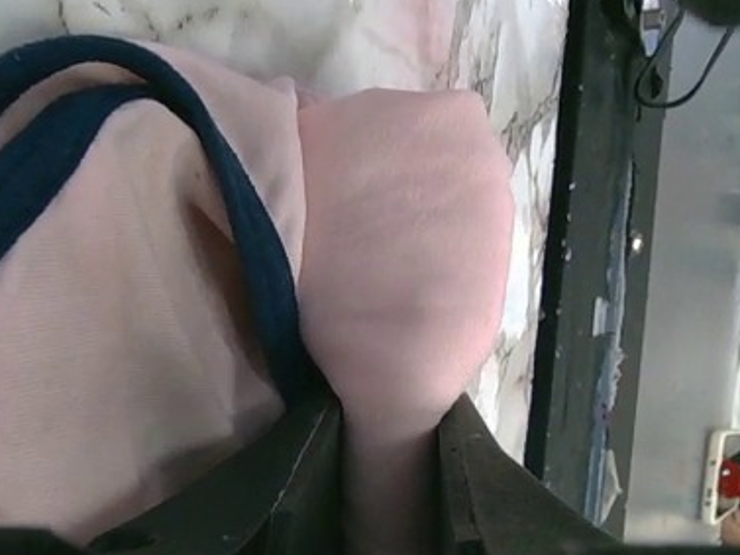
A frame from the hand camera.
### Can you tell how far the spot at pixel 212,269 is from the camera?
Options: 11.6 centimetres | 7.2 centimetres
11.6 centimetres

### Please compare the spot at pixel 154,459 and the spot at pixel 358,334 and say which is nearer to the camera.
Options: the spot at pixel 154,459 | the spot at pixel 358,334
the spot at pixel 154,459

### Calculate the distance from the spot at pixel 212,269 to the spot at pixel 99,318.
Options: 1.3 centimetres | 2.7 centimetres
2.7 centimetres

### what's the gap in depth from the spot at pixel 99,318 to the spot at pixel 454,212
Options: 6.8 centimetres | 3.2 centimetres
3.2 centimetres

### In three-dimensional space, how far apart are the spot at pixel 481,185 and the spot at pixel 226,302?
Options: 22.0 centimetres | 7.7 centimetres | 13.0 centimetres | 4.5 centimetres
4.5 centimetres

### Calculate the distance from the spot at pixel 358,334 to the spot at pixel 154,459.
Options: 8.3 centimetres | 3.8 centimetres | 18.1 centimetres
3.8 centimetres

